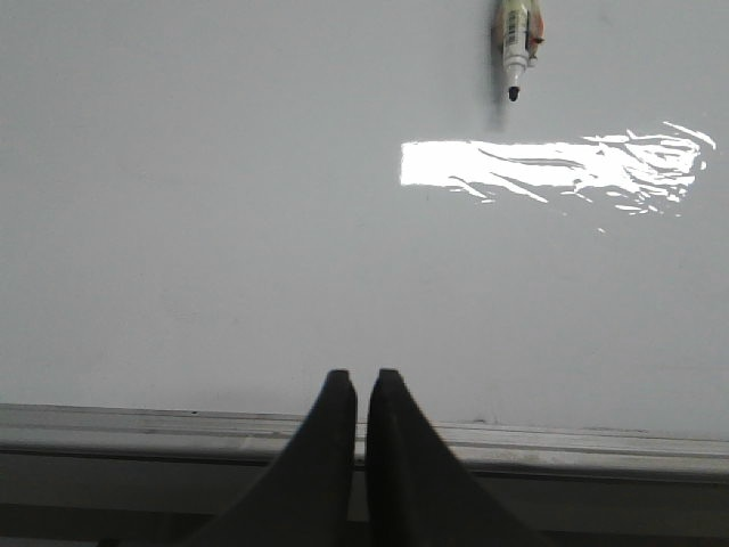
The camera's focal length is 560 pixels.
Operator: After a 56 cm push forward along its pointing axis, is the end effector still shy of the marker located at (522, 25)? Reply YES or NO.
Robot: NO
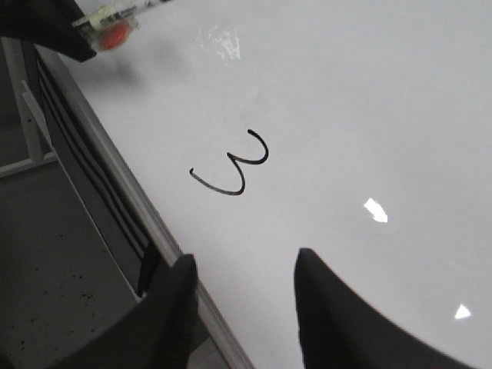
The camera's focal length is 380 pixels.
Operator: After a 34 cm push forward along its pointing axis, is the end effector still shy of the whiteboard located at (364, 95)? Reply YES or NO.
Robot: NO
